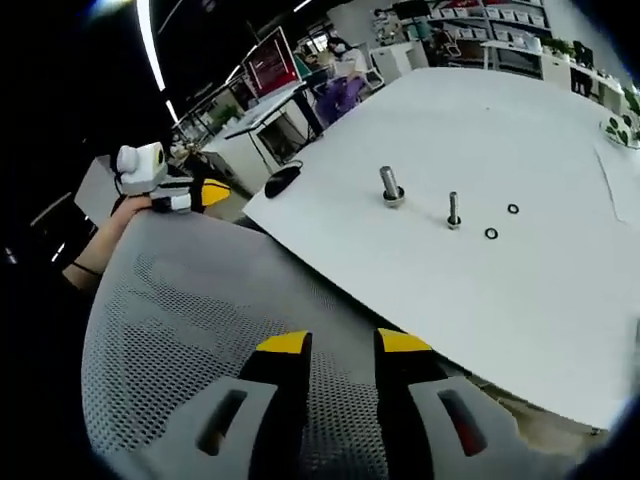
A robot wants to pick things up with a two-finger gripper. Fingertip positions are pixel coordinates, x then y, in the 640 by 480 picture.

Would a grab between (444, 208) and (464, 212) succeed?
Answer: Yes

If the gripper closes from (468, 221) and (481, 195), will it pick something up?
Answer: No

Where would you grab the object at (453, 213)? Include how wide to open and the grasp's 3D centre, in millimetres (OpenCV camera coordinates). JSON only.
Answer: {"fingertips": [[437, 214], [470, 207]], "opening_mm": 47, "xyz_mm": [156, -36, 239]}

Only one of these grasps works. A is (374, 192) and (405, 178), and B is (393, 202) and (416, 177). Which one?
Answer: A

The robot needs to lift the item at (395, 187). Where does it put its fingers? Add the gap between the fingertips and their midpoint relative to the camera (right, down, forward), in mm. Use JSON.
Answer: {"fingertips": [[376, 184], [405, 183]], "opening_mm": 46, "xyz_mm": [87, -84, 306]}

